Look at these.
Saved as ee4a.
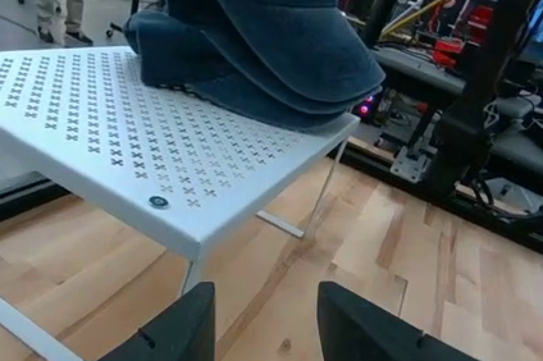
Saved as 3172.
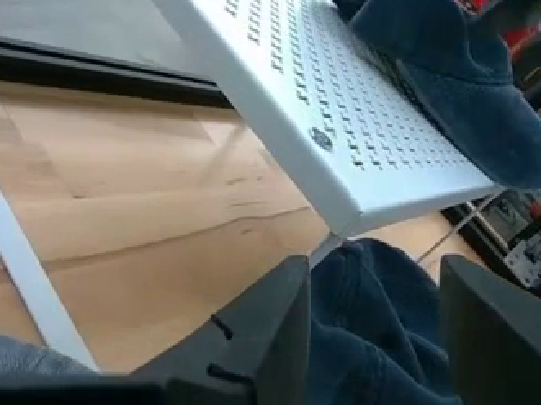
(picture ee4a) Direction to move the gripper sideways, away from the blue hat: right.
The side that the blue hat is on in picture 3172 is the right.
